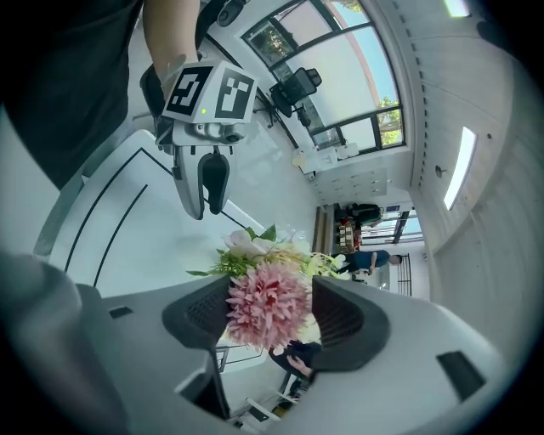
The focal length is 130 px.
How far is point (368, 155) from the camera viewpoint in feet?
8.31

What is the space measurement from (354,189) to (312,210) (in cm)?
122.1

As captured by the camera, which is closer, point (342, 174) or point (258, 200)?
point (258, 200)

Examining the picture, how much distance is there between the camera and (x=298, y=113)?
228.1 cm

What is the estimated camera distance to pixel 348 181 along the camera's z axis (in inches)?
108.94

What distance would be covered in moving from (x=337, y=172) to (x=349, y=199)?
0.89 m

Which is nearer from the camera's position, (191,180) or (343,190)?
(191,180)

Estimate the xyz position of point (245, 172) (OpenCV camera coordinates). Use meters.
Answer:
(-0.379, -0.567, 1.675)

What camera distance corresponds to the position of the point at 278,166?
7.447ft

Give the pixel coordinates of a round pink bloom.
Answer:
(265, 310)

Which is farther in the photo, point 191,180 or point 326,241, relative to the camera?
point 326,241

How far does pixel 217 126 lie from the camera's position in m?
0.13

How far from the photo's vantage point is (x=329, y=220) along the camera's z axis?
3.57 metres

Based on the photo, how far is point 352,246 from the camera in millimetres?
3422

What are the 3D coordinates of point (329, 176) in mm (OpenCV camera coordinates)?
(1391, -944, 2945)

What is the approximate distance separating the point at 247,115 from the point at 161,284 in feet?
1.30

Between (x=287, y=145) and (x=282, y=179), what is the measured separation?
3.053 feet

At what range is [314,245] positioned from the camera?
301.3 centimetres
